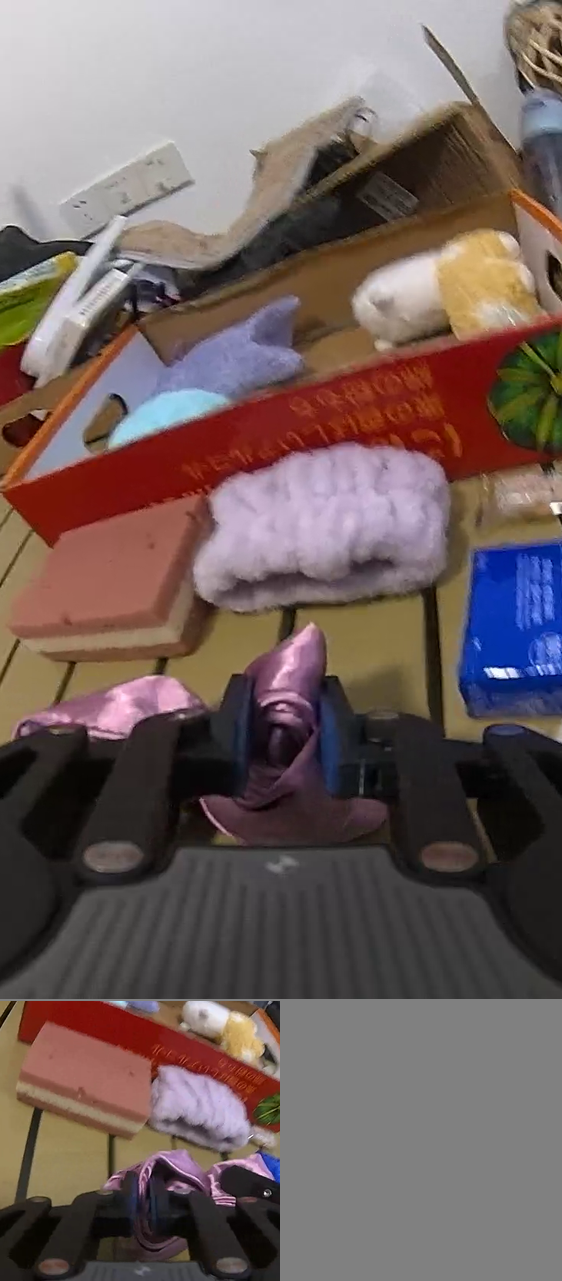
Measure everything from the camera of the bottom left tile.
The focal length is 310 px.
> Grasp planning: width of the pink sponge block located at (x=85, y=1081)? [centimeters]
10.0 centimeters
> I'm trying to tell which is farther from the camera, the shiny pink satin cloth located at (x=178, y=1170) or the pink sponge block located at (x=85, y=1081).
The pink sponge block
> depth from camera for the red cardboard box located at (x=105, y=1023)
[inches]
9.7 inches
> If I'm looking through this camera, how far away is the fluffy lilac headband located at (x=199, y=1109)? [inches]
9.7 inches
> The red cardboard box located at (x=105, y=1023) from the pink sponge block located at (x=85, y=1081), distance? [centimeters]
5.9 centimeters
